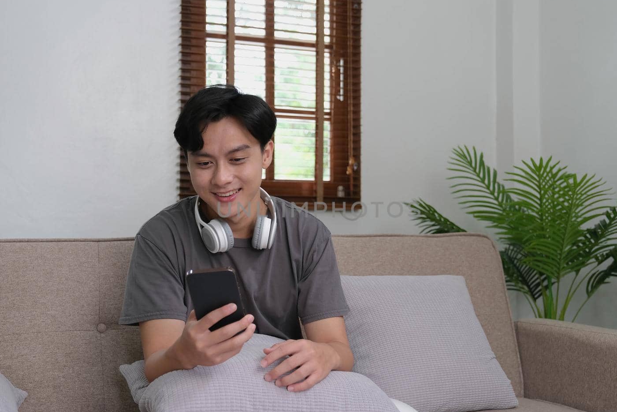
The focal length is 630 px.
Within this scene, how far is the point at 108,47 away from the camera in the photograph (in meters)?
2.74

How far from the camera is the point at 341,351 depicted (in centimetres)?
139

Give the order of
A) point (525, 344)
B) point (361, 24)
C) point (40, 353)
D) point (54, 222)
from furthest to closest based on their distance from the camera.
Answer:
1. point (361, 24)
2. point (54, 222)
3. point (525, 344)
4. point (40, 353)

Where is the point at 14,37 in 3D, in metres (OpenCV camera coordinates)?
(-1.21, -0.69, 2.61)

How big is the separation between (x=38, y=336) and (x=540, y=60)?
8.75 feet

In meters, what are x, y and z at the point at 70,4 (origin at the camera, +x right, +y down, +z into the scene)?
(-1.01, -0.85, 2.69)

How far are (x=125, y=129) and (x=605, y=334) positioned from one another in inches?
80.3

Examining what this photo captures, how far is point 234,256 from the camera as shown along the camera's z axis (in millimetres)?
1470

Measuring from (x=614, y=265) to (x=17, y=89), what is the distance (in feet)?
8.16

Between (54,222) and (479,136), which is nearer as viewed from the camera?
(54,222)

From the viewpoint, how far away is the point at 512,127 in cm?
321

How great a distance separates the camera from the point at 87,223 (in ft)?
8.87

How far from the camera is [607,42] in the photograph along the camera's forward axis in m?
2.74

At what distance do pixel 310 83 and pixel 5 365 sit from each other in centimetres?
202

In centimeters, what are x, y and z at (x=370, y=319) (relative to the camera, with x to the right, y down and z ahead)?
(17, 30, 167)

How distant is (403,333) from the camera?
5.41 feet

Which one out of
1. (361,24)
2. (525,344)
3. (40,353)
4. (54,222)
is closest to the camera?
(40,353)

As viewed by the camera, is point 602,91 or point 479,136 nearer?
point 602,91

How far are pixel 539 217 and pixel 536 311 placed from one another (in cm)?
80

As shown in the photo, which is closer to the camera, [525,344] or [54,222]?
[525,344]

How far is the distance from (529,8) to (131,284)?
8.71ft

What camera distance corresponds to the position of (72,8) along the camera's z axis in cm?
269

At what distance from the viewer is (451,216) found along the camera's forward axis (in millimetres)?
3238
